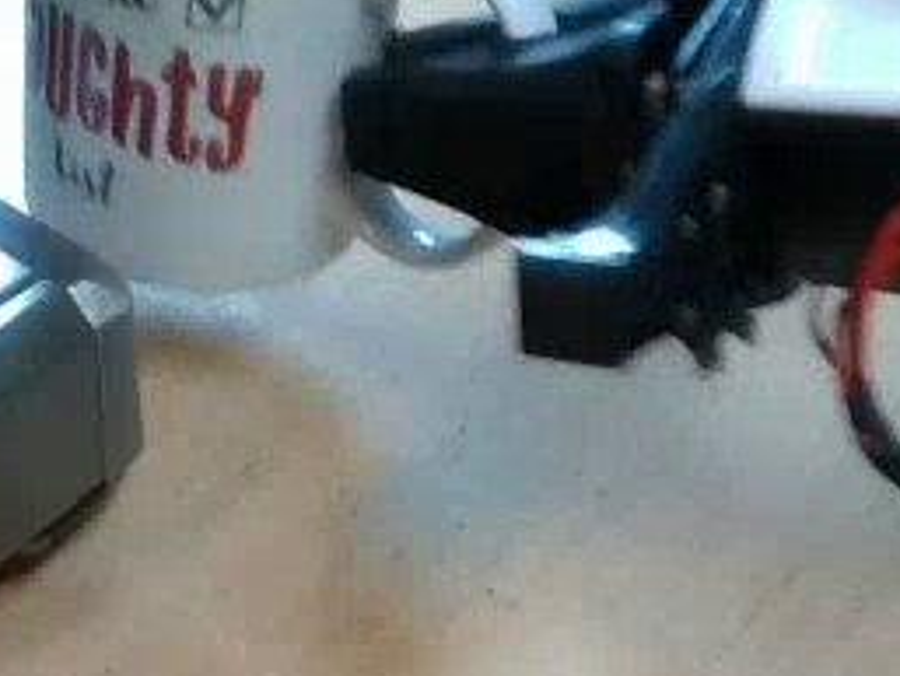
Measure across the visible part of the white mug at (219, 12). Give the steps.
Physical size ≈ 10.6 cm
Endpoints: (30, 10), (552, 16)
Size in the image = √((552 − 30)² + (16 − 10)²) = 522 px
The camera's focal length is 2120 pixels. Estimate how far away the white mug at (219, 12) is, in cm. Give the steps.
Distance = focal length × physical size / size in the image = 2120 × 10.6 / 522 = 43.0 cm
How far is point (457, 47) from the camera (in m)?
0.423
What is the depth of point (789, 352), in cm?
54.1
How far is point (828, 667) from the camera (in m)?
0.453
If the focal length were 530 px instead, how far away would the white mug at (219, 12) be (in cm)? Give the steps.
Distance = focal length × physical size / size in the image = 530 × 10.6 / 522 = 10.8 cm
